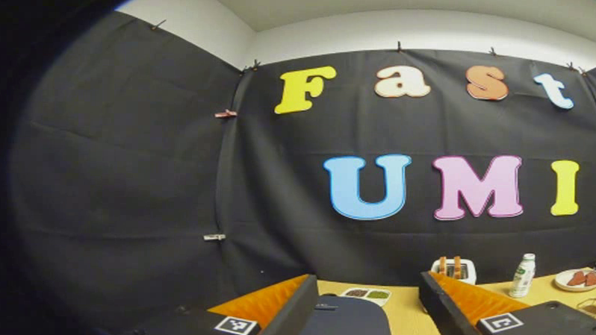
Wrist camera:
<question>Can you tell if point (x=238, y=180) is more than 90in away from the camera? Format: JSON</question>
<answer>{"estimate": false}</answer>
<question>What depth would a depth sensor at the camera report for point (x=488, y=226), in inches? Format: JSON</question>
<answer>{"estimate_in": 25.6}</answer>
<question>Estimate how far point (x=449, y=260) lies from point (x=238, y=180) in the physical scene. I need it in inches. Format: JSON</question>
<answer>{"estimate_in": 37.6}</answer>
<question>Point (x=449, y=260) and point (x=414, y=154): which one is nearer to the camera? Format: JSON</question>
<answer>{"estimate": "point (x=449, y=260)"}</answer>
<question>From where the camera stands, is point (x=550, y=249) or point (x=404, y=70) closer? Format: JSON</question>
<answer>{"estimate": "point (x=550, y=249)"}</answer>
